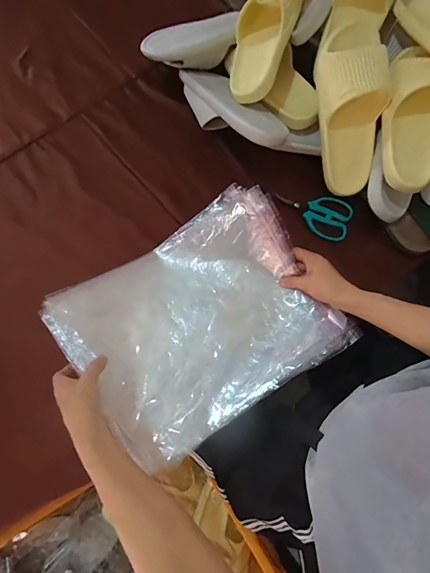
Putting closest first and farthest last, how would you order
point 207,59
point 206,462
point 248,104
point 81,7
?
point 206,462, point 248,104, point 207,59, point 81,7

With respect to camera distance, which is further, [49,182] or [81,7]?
[81,7]

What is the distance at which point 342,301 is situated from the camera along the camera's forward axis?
0.492 metres

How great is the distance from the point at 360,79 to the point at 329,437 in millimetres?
534

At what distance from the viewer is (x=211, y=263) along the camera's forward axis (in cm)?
57.2

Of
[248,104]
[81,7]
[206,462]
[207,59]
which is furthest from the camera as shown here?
[81,7]

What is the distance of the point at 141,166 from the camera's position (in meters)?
0.644

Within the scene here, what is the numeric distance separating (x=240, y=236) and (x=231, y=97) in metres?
0.261

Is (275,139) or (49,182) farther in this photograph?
(49,182)

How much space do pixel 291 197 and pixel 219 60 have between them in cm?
30.3

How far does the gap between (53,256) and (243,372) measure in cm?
37.4

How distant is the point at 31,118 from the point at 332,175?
59.0 centimetres

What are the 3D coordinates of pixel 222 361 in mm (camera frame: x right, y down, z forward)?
(13, 124, 537)

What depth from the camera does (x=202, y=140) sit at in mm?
650

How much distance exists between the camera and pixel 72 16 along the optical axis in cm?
73.9

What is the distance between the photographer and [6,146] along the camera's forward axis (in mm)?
652

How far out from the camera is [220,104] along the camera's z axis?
1.929 ft

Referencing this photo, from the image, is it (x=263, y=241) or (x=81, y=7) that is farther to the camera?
(x=81, y=7)

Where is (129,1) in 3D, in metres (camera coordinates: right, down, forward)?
(-0.188, -0.629, 0.760)

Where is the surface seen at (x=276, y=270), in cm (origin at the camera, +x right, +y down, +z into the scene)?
(10.7, -2.6, 56.5)

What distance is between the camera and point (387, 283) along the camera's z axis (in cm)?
59.5

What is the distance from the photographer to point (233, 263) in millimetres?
573

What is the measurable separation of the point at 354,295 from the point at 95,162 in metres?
0.528
